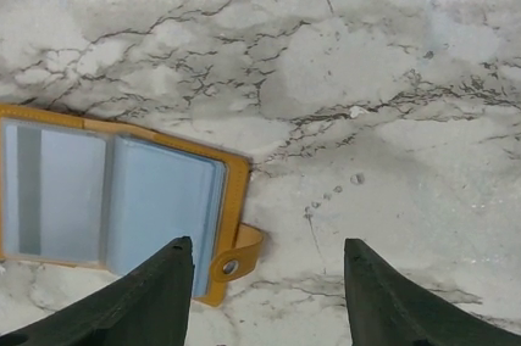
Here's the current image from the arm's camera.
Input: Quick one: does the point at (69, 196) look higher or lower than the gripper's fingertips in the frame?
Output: In the frame, the point at (69, 196) appears higher than the gripper's fingertips.
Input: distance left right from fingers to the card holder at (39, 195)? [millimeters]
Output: About 140 millimeters left.
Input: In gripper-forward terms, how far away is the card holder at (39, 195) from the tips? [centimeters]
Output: Looks like 9.7 centimeters.
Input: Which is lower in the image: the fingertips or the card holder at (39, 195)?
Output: The fingertips are lower in the image.
